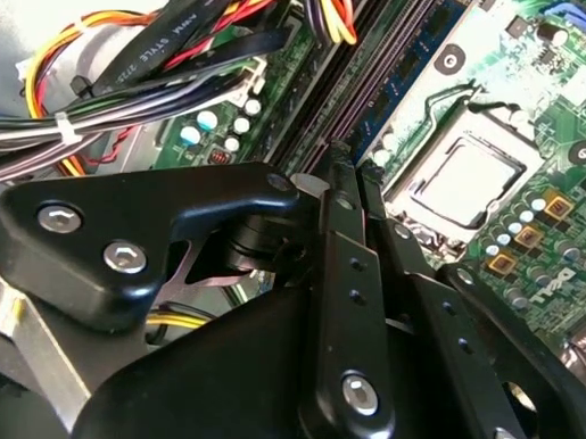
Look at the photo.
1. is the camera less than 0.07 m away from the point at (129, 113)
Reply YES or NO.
NO
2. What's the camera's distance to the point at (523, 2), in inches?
approximately 6 in
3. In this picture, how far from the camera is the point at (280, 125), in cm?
approximately 16 cm
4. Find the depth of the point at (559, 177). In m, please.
approximately 0.19 m
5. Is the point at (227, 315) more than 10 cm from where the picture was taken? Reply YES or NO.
NO
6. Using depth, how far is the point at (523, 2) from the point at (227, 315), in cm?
approximately 15 cm
